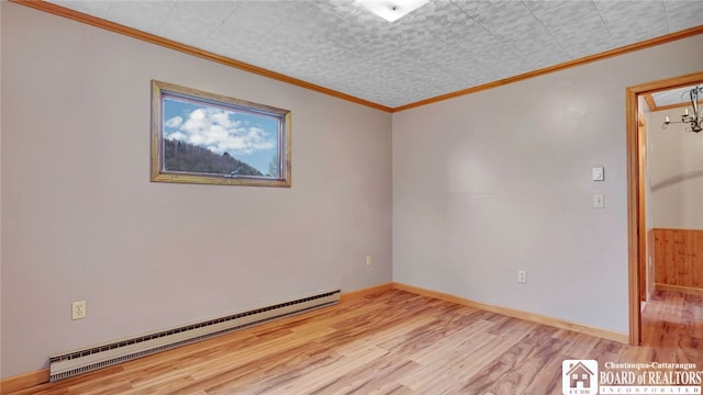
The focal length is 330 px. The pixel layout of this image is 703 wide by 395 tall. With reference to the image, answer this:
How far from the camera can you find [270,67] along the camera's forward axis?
3098 mm

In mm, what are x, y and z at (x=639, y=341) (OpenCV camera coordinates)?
(2335, 1170, 2656)

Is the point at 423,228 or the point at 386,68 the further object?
the point at 423,228

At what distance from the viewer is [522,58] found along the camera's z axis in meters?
2.90

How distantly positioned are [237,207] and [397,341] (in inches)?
72.0

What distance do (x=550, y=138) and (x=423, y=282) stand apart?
2.18m

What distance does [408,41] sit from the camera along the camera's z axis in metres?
2.59

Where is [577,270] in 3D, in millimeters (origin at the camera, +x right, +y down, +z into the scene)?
(2058, 666, 2990)

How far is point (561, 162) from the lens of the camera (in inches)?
122

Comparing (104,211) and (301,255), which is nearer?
(104,211)

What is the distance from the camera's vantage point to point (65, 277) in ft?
7.15

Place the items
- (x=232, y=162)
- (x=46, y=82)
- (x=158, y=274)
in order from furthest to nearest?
(x=232, y=162) → (x=158, y=274) → (x=46, y=82)

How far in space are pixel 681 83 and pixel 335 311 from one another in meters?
3.56

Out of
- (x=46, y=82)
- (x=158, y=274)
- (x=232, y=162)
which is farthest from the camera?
(x=232, y=162)

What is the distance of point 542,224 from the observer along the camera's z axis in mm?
3211

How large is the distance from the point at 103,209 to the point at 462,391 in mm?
2705

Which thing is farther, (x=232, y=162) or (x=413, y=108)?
(x=413, y=108)

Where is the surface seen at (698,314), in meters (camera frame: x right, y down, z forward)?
(3.51, 1.19, 3.32)

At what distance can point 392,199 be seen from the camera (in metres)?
4.54

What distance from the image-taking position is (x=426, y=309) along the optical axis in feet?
11.7

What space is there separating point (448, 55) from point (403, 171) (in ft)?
5.94

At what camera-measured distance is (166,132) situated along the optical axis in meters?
2.65

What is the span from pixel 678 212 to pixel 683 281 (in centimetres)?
89
